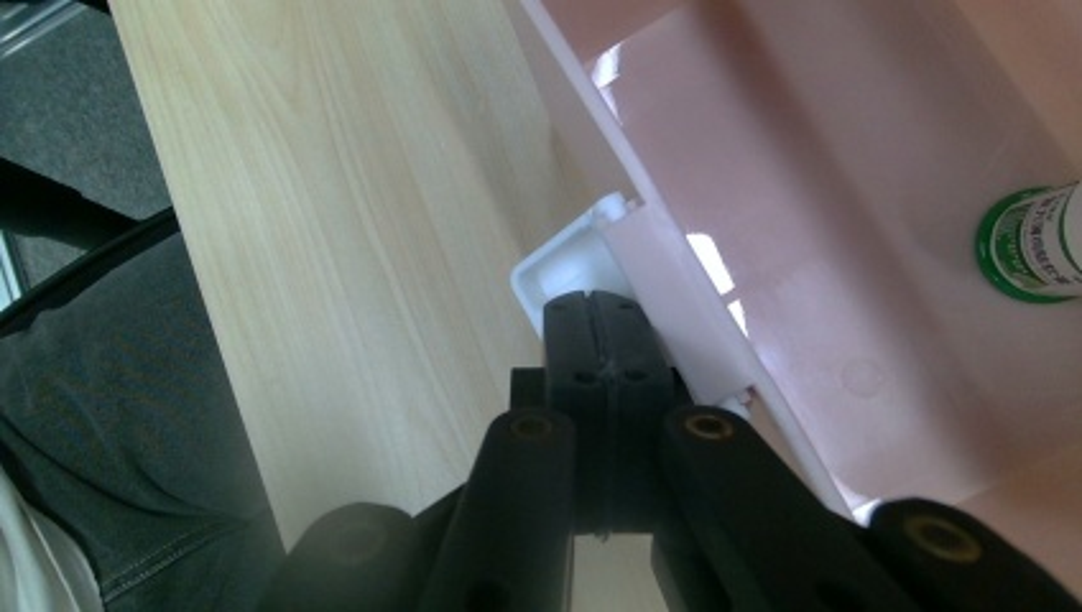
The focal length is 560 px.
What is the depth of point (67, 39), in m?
1.02
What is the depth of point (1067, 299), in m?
0.18
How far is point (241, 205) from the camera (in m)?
0.24
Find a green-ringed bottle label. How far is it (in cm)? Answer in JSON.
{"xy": [1039, 240], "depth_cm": 16.8}
